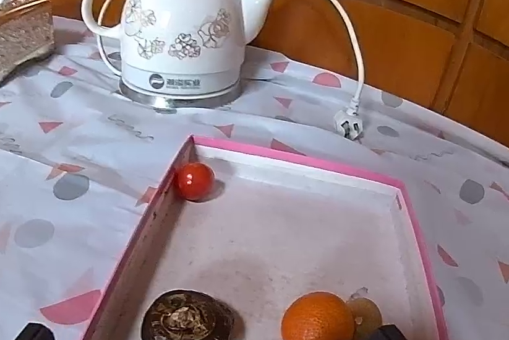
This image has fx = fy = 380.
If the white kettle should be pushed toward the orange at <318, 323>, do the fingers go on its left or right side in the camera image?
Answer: left
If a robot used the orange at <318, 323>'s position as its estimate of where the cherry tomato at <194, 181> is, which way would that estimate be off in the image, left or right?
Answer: right
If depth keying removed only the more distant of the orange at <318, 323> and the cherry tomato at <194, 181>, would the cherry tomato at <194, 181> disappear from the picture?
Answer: yes
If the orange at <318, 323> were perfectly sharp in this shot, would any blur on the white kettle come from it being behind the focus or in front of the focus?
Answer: behind the focus
